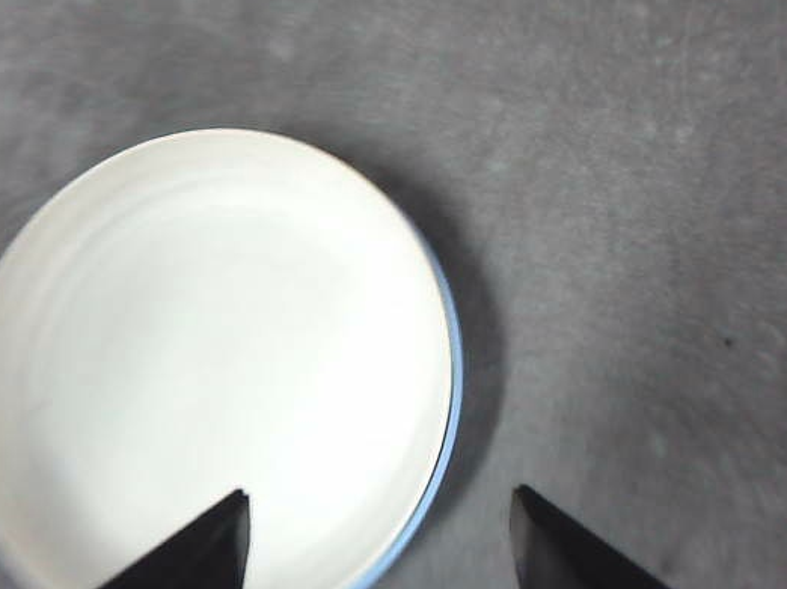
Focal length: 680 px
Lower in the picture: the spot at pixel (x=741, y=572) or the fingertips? the spot at pixel (x=741, y=572)
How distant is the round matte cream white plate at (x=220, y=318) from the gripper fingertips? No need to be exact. around 7 inches
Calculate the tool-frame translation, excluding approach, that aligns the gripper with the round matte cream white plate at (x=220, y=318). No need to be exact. 3 inches left, 1 inch down
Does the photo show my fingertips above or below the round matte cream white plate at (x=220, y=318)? below
